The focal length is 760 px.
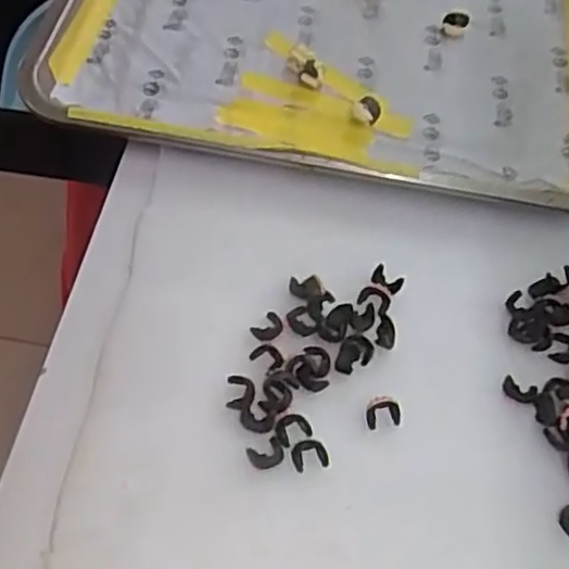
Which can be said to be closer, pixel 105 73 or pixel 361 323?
pixel 361 323

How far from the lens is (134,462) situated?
0.329 metres

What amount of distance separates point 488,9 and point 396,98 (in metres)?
0.117

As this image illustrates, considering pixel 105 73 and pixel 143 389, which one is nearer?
pixel 143 389

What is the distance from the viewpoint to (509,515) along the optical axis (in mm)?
336

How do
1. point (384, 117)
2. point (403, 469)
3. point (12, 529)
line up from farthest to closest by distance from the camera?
point (384, 117) > point (403, 469) > point (12, 529)

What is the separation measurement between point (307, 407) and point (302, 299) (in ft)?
0.184

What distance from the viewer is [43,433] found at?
329mm

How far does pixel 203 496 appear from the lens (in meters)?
0.325

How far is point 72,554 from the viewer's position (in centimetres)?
30.7

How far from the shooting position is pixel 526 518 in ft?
1.101

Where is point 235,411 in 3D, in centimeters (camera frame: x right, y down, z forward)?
(-2.3, 5.7, 34.3)

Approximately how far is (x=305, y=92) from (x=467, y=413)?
0.706 feet

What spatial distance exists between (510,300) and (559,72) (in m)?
0.191

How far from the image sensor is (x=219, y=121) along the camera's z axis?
0.439 m

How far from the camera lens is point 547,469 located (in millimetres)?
347

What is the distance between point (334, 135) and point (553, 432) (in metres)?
0.202

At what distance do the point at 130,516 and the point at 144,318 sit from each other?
0.093 metres

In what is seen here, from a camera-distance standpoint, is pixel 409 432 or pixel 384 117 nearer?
pixel 409 432

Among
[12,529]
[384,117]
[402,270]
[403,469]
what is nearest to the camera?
[12,529]

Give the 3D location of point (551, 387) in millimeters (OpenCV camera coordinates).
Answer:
(124, 47, 366)

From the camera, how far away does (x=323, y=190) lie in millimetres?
403

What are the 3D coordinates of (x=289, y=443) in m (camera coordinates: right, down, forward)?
(0.002, 0.069, 0.337)
